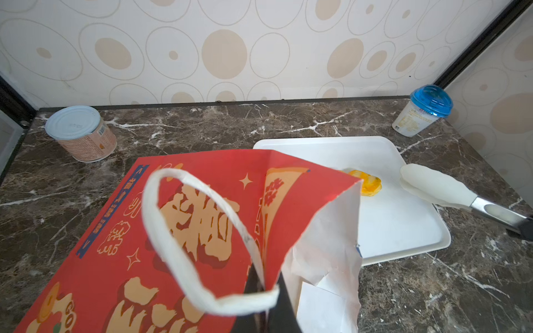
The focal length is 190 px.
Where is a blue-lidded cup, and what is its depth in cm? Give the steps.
Location: (430, 105)
Opposite edges: (410, 94), (428, 125)
Size in the image = sqrt((428 - 410)^2 + (125 - 94)^2) = 36 px
Actual size: about 9.0 cm
Depth = focal length * actual size / size in the image = 190 * 9.0 / 36 = 47.5 cm
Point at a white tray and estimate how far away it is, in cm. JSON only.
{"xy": [402, 226], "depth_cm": 38.3}
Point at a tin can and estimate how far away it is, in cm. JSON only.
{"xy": [76, 127], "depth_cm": 31.4}
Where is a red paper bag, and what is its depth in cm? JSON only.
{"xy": [113, 289], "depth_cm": 13.9}
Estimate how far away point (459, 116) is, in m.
0.649
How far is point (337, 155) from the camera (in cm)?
45.4
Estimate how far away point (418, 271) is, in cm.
34.2
